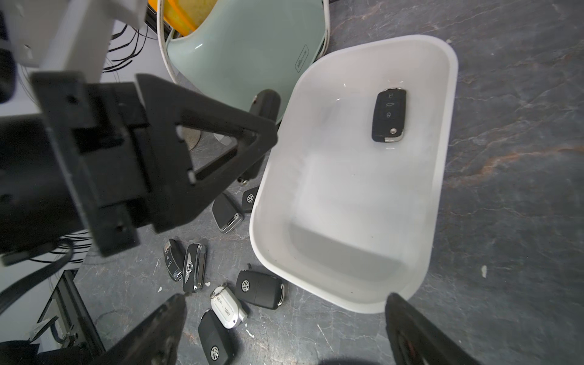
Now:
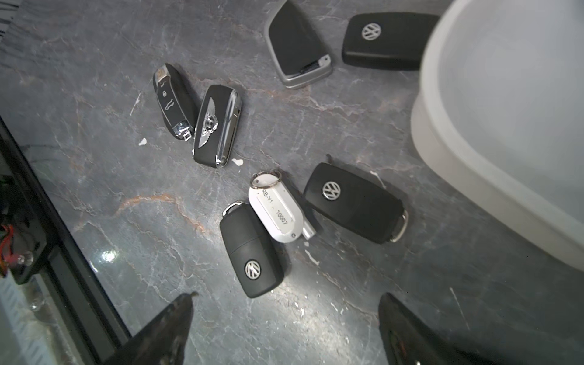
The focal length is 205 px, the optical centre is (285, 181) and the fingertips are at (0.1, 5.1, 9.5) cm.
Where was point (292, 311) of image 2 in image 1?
out of view
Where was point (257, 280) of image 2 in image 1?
[218, 359]
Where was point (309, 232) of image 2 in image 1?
[242, 316]
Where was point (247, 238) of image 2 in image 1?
[210, 332]
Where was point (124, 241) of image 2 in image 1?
out of view
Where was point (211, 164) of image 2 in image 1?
[193, 291]
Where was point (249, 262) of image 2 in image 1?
[212, 348]
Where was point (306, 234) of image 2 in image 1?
[241, 317]
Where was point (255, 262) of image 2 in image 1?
[215, 347]
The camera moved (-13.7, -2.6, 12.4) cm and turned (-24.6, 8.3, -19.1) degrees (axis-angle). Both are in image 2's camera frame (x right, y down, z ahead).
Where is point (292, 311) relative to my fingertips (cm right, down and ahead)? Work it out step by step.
In image 1: out of view, so can't triangulate
Depth by eye: about 15.7 cm
Right of the camera: about 0.5 cm
Down from the camera: about 9.3 cm
Offset = (right, down, depth) - fingertips = (0.5, 9.3, 15.7) - (0.1, 5.1, 9.5) = (0.4, 4.2, 6.2) cm
Between the fingers? no
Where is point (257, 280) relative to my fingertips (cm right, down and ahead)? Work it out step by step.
In image 1: (218, 359)
Lens distortion: small
With the camera's turn undone = (218, 359) rotated by (24.6, -8.3, 19.1) degrees = (166, 220)
Parallax in x = 166 - 257 = -91 px
Pixels from centre = 166 - 285 = -119 px
Depth = (focal length * move right - pixels from centre * move ahead) / parallax = (205 * (-13.7) - (-119) * 12.4) / (-91) = (-2808.5 - (-1475.6)) / (-91) = -1332.9 / (-91) = 14.6 cm
Right of the camera: about -2.0 cm
Down from the camera: about 6.6 cm
Offset = (right, down, depth) - fingertips = (-2.0, 6.6, 14.6) - (0.1, 5.1, 9.5) = (-2.1, 1.5, 5.1) cm
Between the fingers? no
